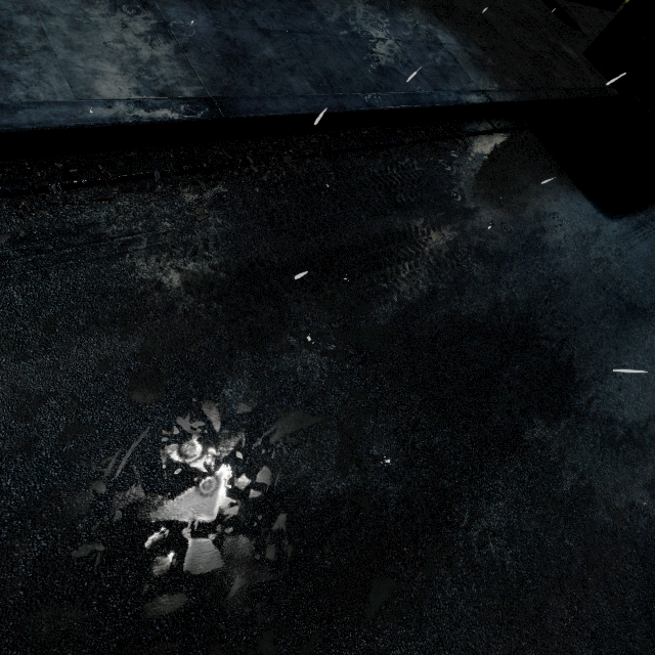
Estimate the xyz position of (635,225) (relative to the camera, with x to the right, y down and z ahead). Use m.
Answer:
(6.00, -1.99, 6.39)

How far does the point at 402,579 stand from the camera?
2555 mm

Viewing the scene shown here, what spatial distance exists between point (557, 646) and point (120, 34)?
7.21m

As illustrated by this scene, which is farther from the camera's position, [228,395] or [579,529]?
[579,529]

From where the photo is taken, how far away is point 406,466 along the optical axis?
115 inches

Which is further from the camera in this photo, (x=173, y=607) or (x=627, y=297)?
(x=627, y=297)

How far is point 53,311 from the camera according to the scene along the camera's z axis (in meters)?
2.51

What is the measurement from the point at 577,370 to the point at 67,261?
5640 millimetres

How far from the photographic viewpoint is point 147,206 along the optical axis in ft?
10.3

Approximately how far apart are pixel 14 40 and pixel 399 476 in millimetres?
5353

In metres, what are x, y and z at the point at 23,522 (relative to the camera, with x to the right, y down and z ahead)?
(-1.86, 1.19, 2.00)

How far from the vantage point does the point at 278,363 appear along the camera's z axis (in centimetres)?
293

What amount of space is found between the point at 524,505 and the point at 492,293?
7.95 feet

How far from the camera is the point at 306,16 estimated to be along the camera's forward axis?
195 inches

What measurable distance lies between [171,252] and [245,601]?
2801 millimetres

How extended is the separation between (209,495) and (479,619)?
2.37 meters

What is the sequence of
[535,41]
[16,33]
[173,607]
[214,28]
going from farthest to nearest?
[535,41] → [214,28] → [16,33] → [173,607]

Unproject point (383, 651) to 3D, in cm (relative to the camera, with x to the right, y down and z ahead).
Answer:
(40, 230, 233)

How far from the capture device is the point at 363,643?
7.59ft

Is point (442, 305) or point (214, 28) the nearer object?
point (442, 305)

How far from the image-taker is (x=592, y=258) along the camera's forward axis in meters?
5.38

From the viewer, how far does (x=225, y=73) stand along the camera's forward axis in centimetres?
385

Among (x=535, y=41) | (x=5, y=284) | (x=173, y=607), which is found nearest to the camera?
(x=173, y=607)
